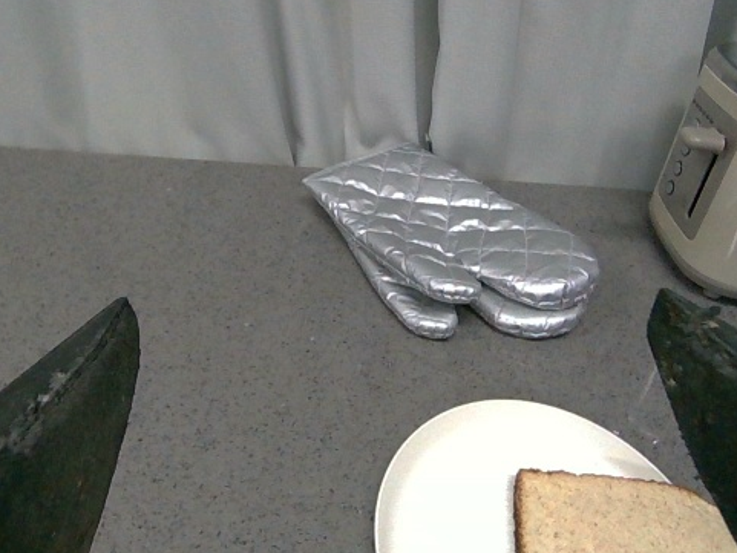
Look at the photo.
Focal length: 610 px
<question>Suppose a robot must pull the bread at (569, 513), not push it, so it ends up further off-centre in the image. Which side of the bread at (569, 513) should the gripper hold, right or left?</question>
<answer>Right</answer>
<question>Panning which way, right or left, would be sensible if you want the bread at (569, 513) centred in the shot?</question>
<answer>Right</answer>
